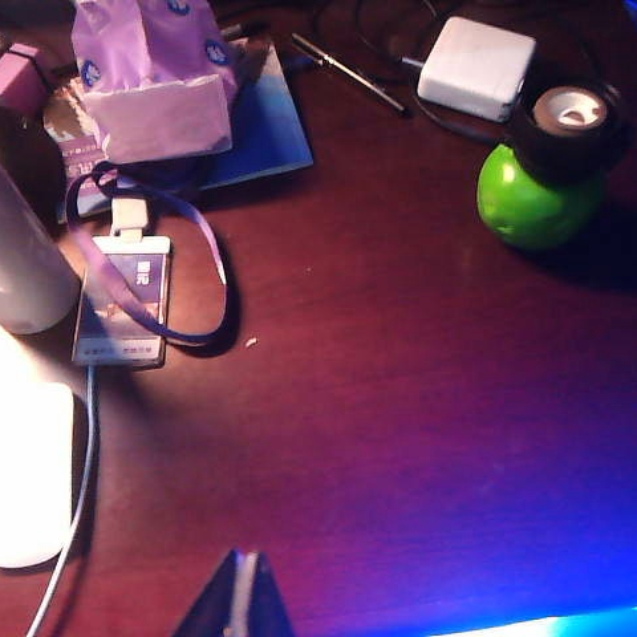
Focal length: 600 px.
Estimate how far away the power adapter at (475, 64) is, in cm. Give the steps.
Physical size: about 8.0 cm
Edges: (461, 112), (488, 26)
Size in the image = sqrt((488 - 461)^2 + (112 - 26)^2) = 90 px
Distance from the camera = focal length * physical size / size in the image = 600 * 8.0 / 90 = 53.3 cm
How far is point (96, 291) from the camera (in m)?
0.437
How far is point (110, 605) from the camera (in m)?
0.346
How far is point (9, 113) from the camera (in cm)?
47.3
